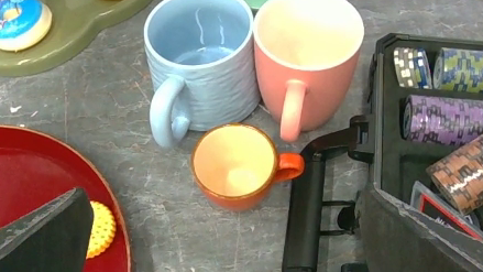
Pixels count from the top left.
**If someone who confuses left with right were asked to point at the object on the left here, which would they point at, the pink mug at (x=307, y=22) or the blue mug at (x=200, y=22)?**
the pink mug

**If the gripper's shell got scuffed by the pink mug at (x=307, y=22), which side, left or right in the camera's view, would the scuff most likely be on?**
right

